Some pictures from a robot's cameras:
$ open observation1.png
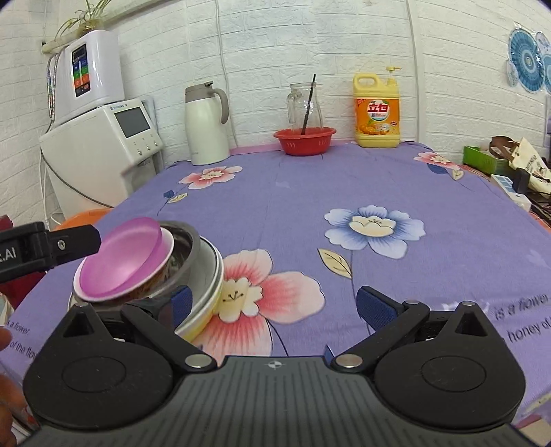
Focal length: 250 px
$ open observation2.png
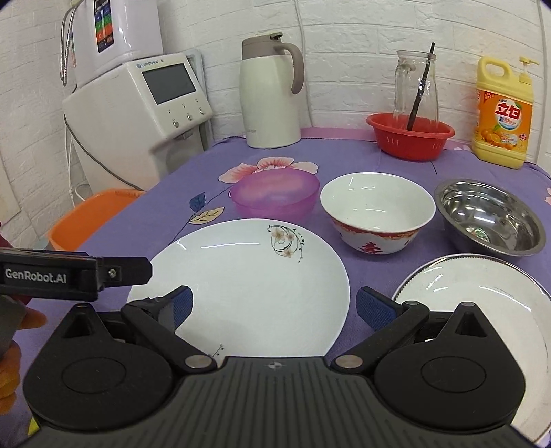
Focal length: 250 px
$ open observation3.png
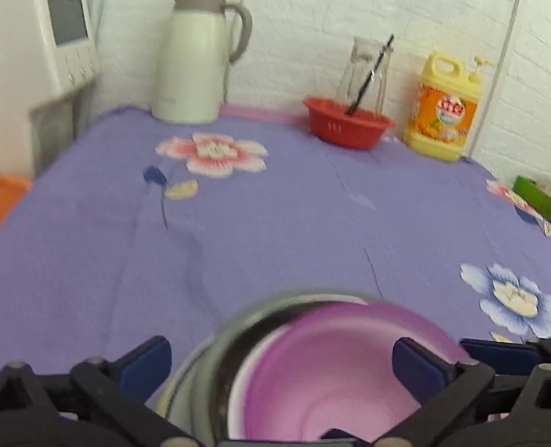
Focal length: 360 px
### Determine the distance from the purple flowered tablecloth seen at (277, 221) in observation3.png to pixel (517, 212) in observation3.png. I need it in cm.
Just about 47.7 cm.

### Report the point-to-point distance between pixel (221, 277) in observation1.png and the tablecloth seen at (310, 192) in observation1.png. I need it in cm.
About 28.0 cm, straight-line.

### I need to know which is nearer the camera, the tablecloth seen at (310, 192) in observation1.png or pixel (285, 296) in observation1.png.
Pixel (285, 296) in observation1.png is closest.

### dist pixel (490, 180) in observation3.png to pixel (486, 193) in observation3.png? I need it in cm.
Somewhere around 13.0 cm.

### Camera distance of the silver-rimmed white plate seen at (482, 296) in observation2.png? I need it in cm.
It's 15.8 cm away.

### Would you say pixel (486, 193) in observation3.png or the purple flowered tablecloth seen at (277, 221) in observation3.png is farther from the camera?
I'd go with pixel (486, 193) in observation3.png.

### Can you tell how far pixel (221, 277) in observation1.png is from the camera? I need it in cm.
It's about 22.5 cm away.

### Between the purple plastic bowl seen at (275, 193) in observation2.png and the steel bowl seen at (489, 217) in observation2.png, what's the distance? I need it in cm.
I'd say 27.2 cm.

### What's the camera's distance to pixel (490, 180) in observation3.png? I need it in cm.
Pixel (490, 180) in observation3.png sits about 72.2 cm away.

